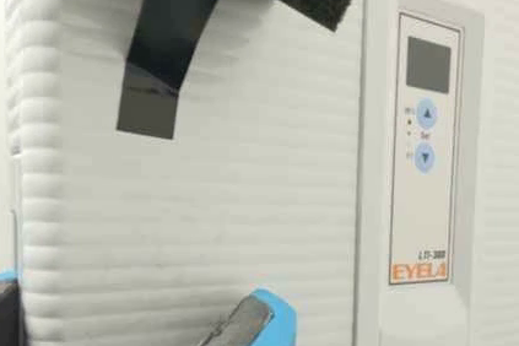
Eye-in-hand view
How long is the panel at (425, 212) from one end to the other? Reply in plain English. -> I'd guess 10.2 cm.
I want to know how far the ribbed white door at (203, 205) is from the camera. Reply in plain English. -> It's roughly 16.2 cm from the lens.
How far apart are the ribbed white door at (203, 205) and the panel at (425, 212) in real space, point to point? Reply in plain English. -> About 9.7 cm, straight-line.
